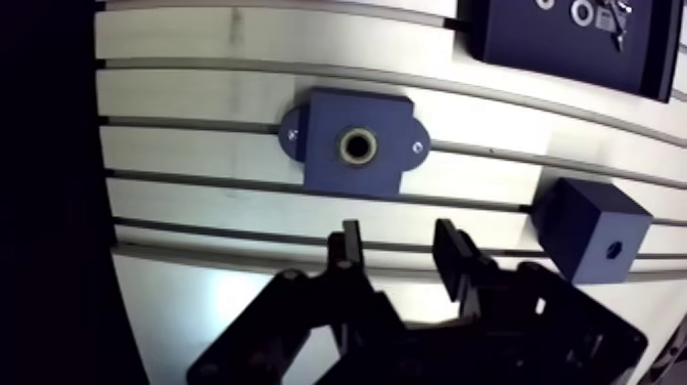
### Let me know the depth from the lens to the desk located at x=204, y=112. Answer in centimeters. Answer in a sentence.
The desk located at x=204, y=112 is at a depth of 29.6 cm.

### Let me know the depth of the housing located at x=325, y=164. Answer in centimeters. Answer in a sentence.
The housing located at x=325, y=164 is at a depth of 29.1 cm.

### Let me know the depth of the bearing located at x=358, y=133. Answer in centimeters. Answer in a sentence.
The bearing located at x=358, y=133 is at a depth of 27.9 cm.

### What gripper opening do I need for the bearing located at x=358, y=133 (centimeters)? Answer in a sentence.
In reality, the bearing located at x=358, y=133 is 2.8 cm wide.

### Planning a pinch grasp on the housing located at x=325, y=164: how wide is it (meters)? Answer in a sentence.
A gripper closing on the housing located at x=325, y=164 needs an opening of about 0.079 m.

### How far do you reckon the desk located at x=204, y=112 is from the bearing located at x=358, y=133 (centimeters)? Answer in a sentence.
The estimated distance from the bearing located at x=358, y=133 to the desk located at x=204, y=112 is 12.3 cm.

